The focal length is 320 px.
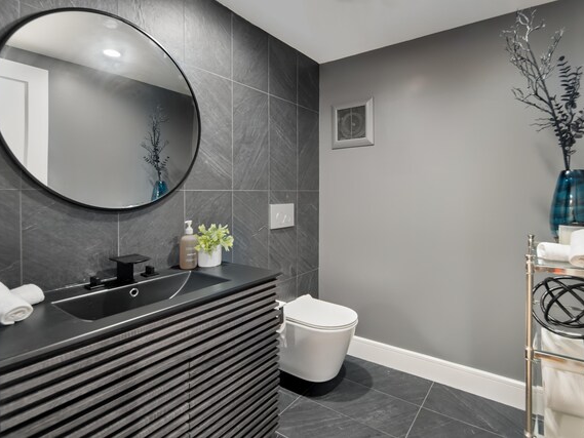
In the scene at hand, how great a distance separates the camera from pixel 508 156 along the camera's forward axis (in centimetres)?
186

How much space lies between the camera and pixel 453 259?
6.77ft

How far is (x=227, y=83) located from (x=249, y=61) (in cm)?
27

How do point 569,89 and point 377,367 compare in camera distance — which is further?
point 377,367

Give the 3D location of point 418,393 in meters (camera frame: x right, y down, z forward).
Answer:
(0.79, 1.09, 2.00)

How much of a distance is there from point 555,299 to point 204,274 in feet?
4.61

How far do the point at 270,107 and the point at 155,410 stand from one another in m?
1.79

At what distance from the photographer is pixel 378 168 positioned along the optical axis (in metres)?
2.34

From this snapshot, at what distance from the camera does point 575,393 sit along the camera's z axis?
41.3 inches

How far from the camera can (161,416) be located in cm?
104

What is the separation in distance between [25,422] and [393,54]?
2.55 metres

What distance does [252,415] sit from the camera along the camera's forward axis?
140cm

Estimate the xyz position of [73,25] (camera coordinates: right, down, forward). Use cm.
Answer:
(-84, -75, 127)

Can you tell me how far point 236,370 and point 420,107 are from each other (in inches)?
76.3

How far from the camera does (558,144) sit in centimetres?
171

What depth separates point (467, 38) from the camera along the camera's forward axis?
1.98 m

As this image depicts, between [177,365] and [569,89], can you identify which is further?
[569,89]

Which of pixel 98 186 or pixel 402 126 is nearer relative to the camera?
pixel 98 186

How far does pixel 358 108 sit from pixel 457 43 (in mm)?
725

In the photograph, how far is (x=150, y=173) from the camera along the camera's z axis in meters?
1.53

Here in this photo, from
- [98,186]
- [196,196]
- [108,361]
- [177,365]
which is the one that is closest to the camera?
[108,361]

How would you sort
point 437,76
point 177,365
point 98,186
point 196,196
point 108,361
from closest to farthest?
point 108,361 → point 177,365 → point 98,186 → point 196,196 → point 437,76

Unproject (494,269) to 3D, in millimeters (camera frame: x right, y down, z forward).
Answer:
(1229, 305, 1931)
